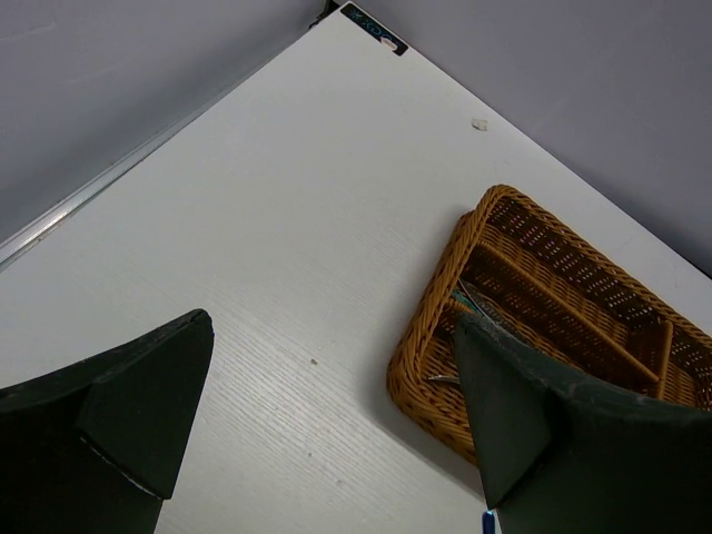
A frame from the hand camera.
**Question:** How far away does pixel [493, 144] sit from the point where this was shot (metres)? Answer in JSON.
**Answer:** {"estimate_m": 0.627}

**Question:** How far away does pixel [383, 137] sit from the point where this was shot (metres)? Answer in JSON.
**Answer:** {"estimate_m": 0.554}

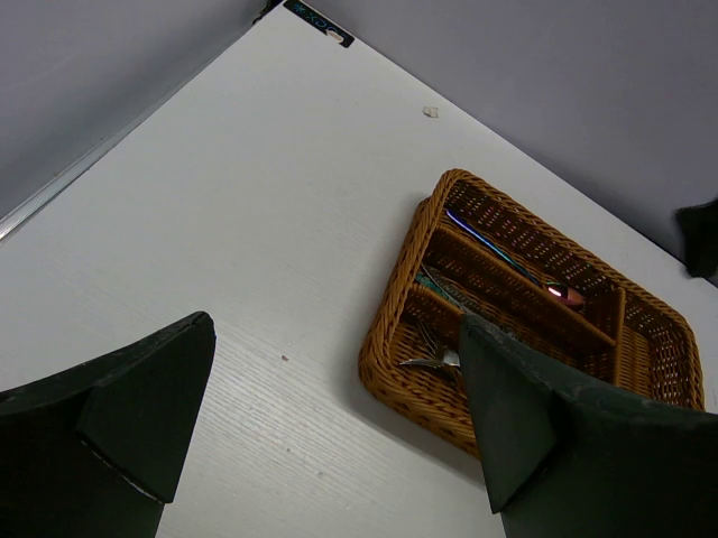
**Question:** How far away does pixel [165, 272] sit from the point where this was shot (metres)? Answer in JSON.
**Answer:** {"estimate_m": 0.399}

**Question:** How far away does pixel [80, 200] sit from the point where this was shot (metres)? Answer in JSON.
**Answer:** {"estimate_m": 0.399}

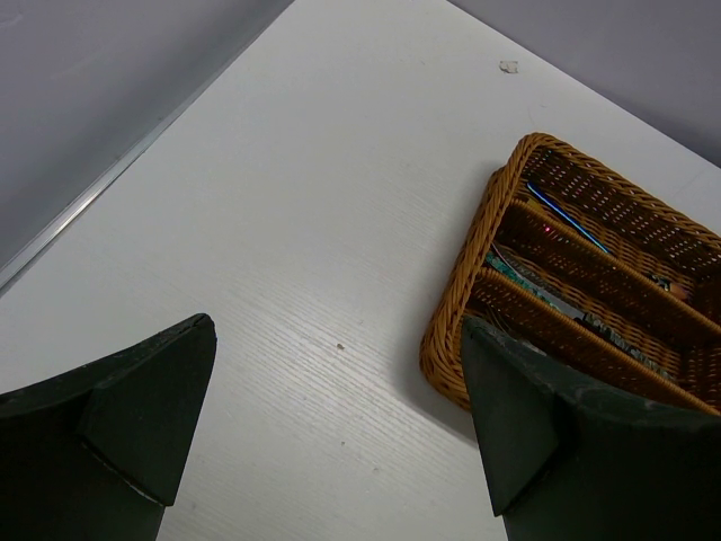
**Question:** How far away does pixel [474, 523] sit from the point where this was shot (metres)? Answer in JSON.
**Answer:** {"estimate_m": 0.361}

**Question:** How far away does pixel [265, 240] sit from the point where this was shot (metres)? Answer in JSON.
**Answer:** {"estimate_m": 0.409}

